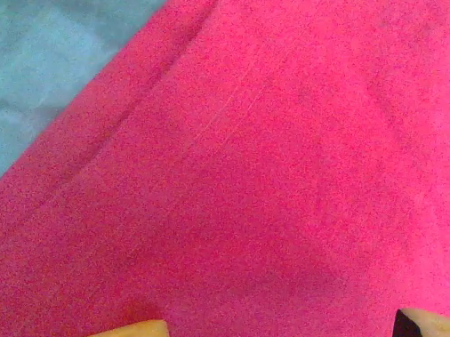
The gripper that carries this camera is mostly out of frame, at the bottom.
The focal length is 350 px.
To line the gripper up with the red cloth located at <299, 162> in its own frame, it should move 0.5 cm to the right and 3.6 cm up.
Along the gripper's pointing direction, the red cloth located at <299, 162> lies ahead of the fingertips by 3.0 cm.
